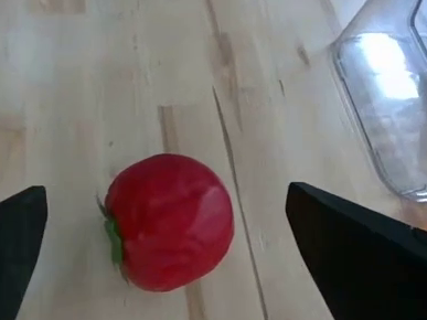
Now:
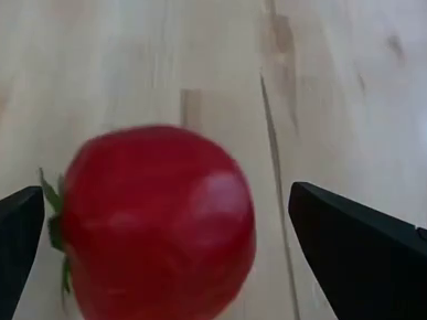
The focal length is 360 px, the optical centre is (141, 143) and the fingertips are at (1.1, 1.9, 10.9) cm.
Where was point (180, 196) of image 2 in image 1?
[192, 207]
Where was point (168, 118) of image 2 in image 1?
[152, 132]
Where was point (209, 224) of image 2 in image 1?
[210, 220]
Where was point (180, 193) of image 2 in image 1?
[191, 204]
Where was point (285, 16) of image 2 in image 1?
[225, 32]
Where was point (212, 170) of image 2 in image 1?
[210, 189]
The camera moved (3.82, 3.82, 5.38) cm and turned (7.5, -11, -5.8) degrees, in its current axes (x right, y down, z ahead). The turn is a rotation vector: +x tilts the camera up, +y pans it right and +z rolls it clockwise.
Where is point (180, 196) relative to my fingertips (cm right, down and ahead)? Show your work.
Same point in image 1: (192, 207)
Lens distortion: small
Without the rotation = (192, 207) rotated by (-7.5, 11, 5.8) degrees = (259, 270)
Disparity in x = 259 − 180 = 79 px
Pixels from centre = 259 − 141 = 118 px
Depth = (focal length × move right − pixels from centre × move ahead) / disparity = (360 × 3.82 − 118 × 5.38) / 79 = (1375.2 − 634.84) / 79 = 740.36 / 79 = 9.4 cm
Right of the camera = (x − centre x) × depth / focal length = (180 − 141) × 9.4 / 360 = 1.0 cm
Down from the camera = (y − centre y) × depth / focal length = (196 − 143) × 9.4 / 360 = 1.4 cm
From the fingertips = (right, down, depth) − fingertips = (1.0, 1.4, 9.4) − (1.1, 1.9, 10.9) = (-0.1, -0.5, -1.5) cm
Between the fingers? yes
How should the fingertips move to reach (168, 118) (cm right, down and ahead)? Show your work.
Same point in image 1: (152, 132)
Lens distortion: small
Without the rotation = (152, 132) rotated by (-7.5, 11, 5.8) degrees = (221, 184)
Disparity in y = 184 − 118 = 66 px
Pixels from centre = 184 − 143 = 41 px
Depth = (focal length × move down − pixels from centre × move ahead) / disparity = (360 × 3.82 − 41 × 5.38) / 66 = (1375.2 − 220.58) / 66 = 1154.62 / 66 = 17.5 cm
Right of the camera = (x − centre x) × depth / focal length = (168 − 141) × 17.5 / 360 = 1.3 cm
Down from the camera = (y − centre y) × depth / focal length = (118 − 143) × 17.5 / 360 = -1.2 cm
From the fingertips = (right, down, depth) − fingertips = (1.3, -1.2, 17.5) − (1.1, 1.9, 10.9) = (0.2, -3.1, 6.6) cm
Between the fingers? no
